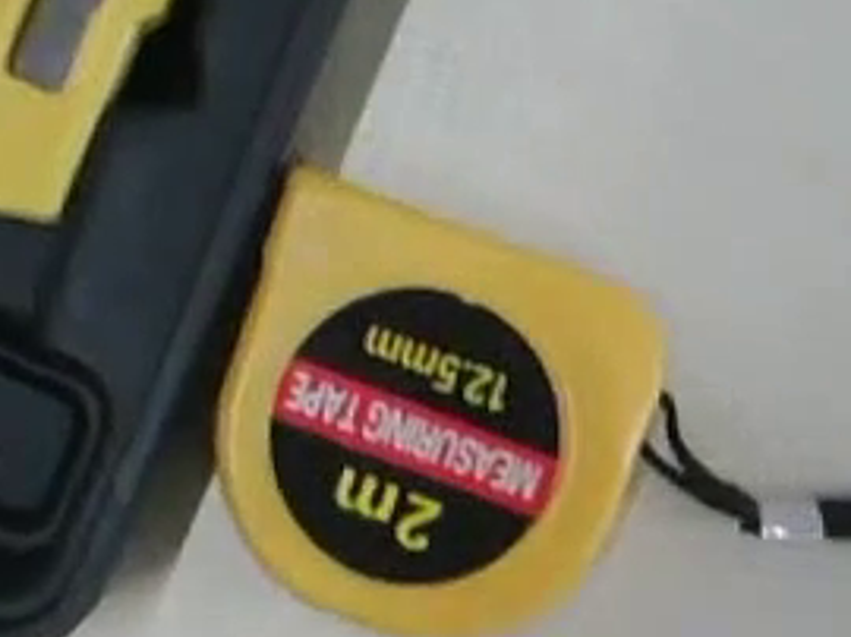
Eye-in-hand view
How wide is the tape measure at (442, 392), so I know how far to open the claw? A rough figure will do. 6 cm
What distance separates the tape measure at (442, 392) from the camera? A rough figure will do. 21 cm
